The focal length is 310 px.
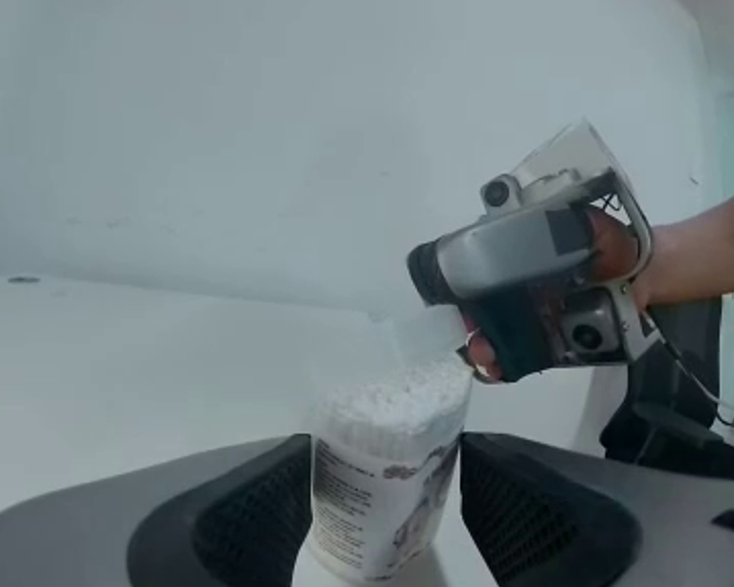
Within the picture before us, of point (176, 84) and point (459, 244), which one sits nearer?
point (459, 244)

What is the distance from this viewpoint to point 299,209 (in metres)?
0.630

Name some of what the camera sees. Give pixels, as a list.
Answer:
- clear cotton swab container [389,448]
- thin clear lid [434,338]

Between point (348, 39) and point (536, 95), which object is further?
point (536, 95)

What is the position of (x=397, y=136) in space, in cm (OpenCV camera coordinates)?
(6.6, -35.4, 64.1)

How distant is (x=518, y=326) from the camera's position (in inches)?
5.64

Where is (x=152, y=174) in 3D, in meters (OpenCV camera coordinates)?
(-0.466, -0.252, 0.571)

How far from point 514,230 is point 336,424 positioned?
0.088 m

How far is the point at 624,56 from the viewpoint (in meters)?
0.717

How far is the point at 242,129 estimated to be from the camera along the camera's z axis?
23.21 inches

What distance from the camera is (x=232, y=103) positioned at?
57.8 centimetres

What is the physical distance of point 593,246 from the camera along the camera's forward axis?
0.456ft

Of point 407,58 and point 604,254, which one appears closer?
point 604,254

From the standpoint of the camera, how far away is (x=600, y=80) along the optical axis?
2.328 feet

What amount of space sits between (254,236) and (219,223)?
0.079 meters

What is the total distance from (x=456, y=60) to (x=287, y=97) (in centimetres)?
42.9

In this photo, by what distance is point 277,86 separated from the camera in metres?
0.588

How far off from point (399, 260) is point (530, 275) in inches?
22.80
